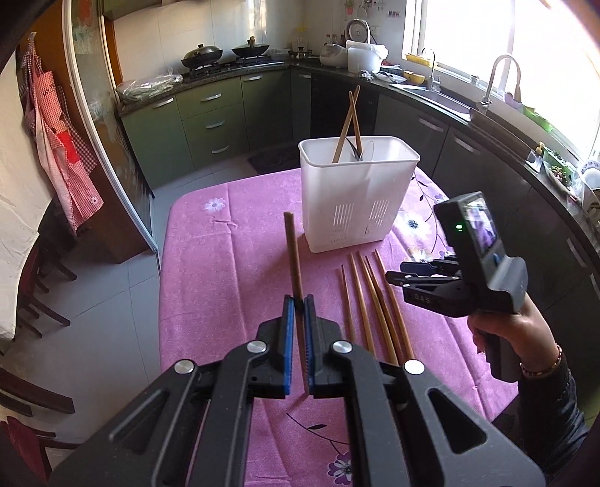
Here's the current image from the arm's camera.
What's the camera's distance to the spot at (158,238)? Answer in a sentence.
The range from the camera to the spot at (158,238) is 4.4 feet.
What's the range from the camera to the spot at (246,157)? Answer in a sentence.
The range from the camera to the spot at (246,157) is 6.1 feet.
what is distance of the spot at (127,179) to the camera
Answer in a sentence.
The spot at (127,179) sits 3.5 feet from the camera.
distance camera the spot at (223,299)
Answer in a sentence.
The camera sees the spot at (223,299) at a depth of 1.0 feet.
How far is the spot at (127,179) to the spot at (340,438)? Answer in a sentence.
A string stretched from the spot at (127,179) to the spot at (340,438) would measure 5.0 feet.
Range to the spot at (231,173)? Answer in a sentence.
The distance between the lens and the spot at (231,173) is 5.7 feet.
